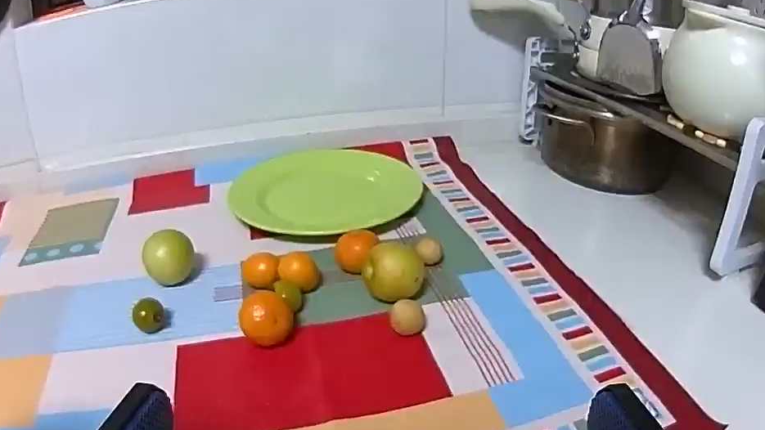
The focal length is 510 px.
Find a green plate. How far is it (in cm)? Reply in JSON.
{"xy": [312, 192], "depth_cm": 59.1}
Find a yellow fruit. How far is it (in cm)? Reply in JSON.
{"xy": [394, 269], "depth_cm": 39.4}
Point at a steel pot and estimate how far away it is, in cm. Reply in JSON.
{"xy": [599, 148], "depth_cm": 58.5}
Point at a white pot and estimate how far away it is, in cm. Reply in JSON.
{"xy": [731, 70], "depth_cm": 37.2}
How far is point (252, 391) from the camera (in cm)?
32.8
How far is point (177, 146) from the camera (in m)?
0.633
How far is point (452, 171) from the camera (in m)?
0.653
